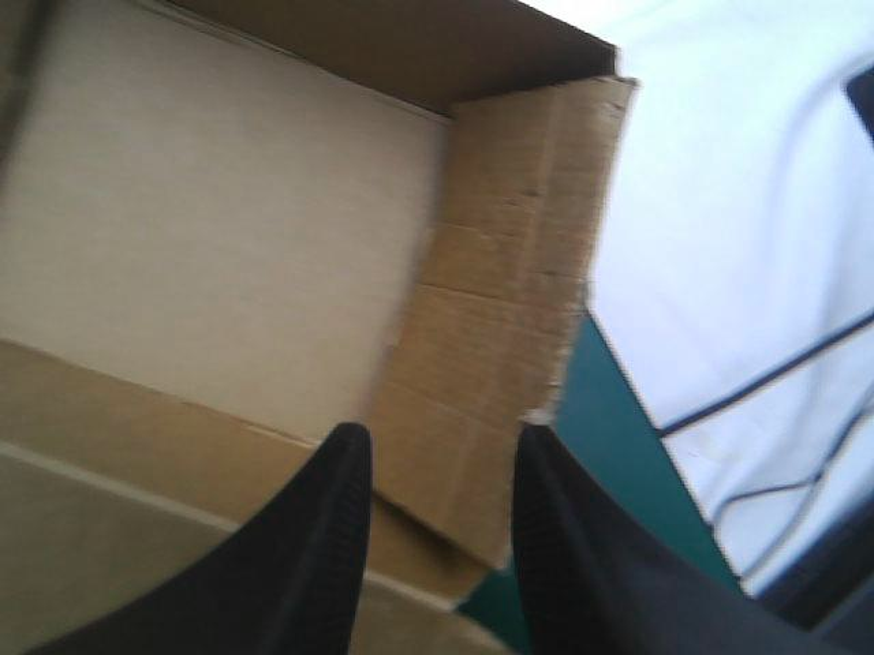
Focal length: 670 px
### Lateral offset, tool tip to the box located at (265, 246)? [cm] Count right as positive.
-7.9

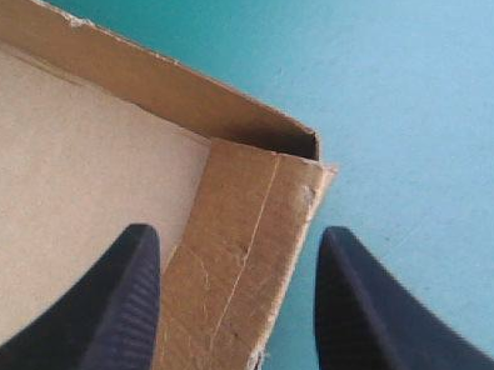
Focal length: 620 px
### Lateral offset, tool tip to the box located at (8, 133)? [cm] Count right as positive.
-12.6

